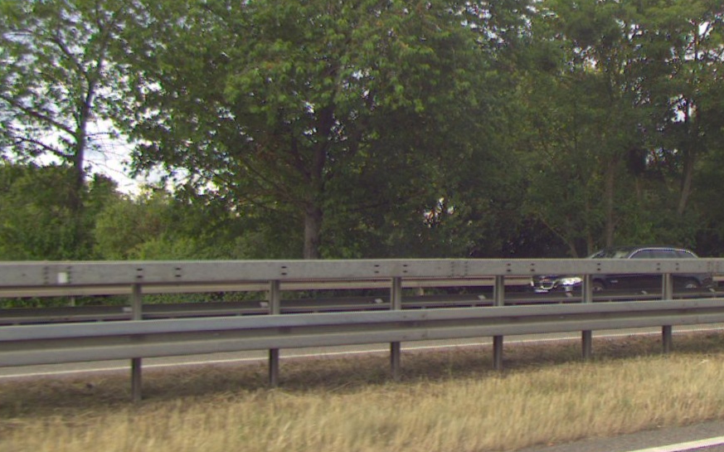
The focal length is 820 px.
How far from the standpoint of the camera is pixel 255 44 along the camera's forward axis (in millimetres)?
18047

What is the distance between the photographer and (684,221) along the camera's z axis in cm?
2792

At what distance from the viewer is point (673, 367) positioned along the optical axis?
8003 mm

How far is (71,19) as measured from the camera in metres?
18.2

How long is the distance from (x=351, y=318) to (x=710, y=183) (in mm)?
27765

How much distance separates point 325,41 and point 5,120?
700 centimetres

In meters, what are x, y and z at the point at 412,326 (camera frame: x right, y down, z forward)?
(0.52, 0.98, 8.28)

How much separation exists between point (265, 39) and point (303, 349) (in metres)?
10.5

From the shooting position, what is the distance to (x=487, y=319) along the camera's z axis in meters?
8.74

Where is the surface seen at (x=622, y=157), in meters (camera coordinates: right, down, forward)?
(10.89, -2.75, 33.31)

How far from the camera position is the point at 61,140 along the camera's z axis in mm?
20258

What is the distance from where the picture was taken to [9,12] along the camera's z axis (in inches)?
728

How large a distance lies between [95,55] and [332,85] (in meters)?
5.32

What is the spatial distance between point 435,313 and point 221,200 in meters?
17.0

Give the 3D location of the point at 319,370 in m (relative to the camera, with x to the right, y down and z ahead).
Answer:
(-0.43, 1.45, 8.60)

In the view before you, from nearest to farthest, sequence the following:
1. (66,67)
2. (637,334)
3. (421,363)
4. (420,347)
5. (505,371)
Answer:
(505,371) < (421,363) < (420,347) < (637,334) < (66,67)

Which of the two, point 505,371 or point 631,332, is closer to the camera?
point 505,371

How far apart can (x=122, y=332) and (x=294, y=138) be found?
15197 millimetres

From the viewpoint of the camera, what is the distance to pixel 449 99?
18.8 metres

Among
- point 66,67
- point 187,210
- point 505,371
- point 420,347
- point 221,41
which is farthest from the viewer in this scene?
point 187,210

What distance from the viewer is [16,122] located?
63.9ft

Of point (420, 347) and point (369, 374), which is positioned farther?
point (420, 347)

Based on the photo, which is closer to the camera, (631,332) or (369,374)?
(369,374)
